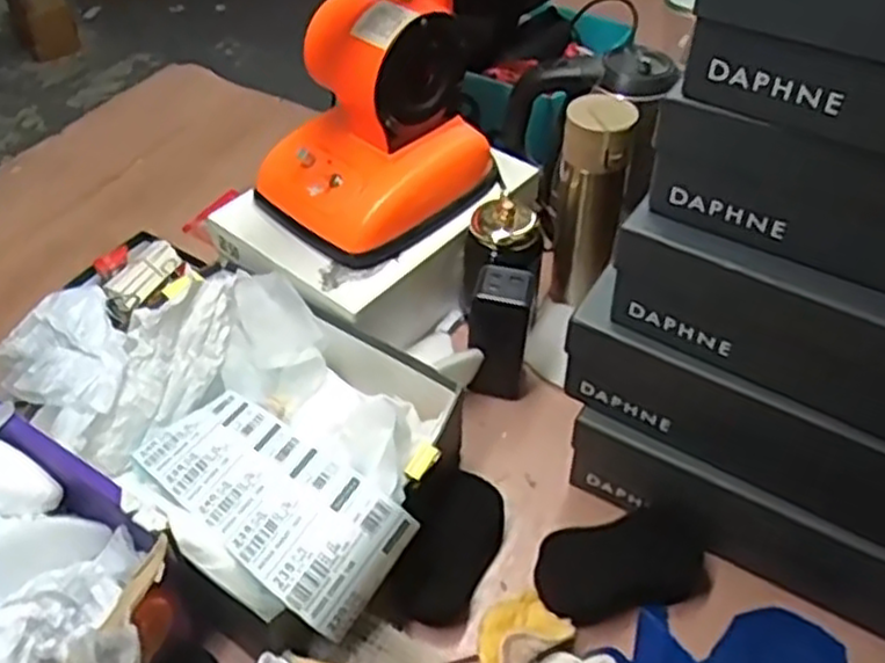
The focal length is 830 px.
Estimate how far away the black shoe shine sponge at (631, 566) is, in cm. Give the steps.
Opposite edges: (534, 588), (707, 544)
Physical span ~ 14.2 cm
Apparent span = sqrt((707 - 534)**2 + (588 - 544)**2) = 179 px
Depth = focal length * physical span / apparent span = 830 * 14.2 / 179 = 65.8 cm
